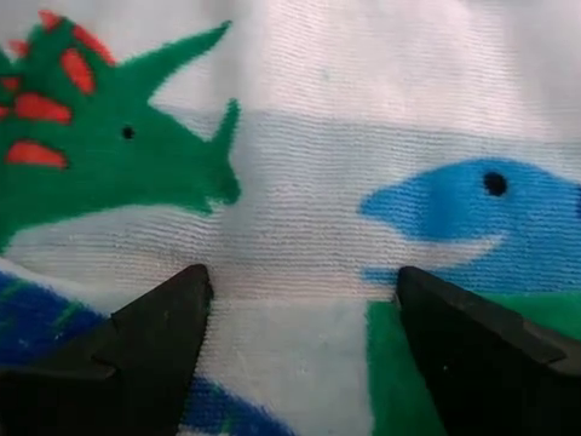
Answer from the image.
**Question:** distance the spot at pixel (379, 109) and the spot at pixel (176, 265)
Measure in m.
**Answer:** 0.076

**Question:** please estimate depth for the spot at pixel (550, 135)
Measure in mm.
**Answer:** 127

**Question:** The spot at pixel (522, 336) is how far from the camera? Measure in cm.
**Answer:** 6.9

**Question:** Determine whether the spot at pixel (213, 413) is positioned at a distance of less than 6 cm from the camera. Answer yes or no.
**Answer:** No

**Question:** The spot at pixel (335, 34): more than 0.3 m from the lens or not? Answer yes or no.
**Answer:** No

